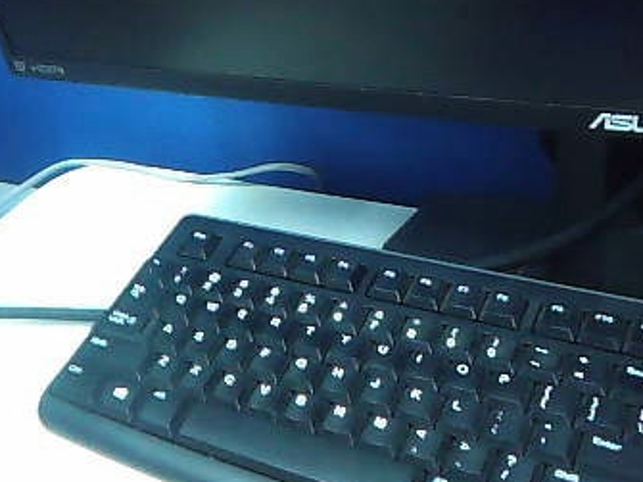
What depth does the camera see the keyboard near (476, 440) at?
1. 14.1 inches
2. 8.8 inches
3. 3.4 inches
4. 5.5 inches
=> 1
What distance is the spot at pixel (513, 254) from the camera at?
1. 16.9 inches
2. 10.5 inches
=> 1
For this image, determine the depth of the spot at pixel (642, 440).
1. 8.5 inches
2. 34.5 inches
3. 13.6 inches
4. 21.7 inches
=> 3
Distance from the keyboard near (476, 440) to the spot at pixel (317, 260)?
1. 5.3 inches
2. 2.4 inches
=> 1
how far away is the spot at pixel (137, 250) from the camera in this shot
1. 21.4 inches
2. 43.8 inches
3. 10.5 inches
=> 1
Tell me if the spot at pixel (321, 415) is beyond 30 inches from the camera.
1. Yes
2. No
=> 2
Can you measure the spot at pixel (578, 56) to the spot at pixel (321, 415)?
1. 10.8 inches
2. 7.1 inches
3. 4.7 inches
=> 2
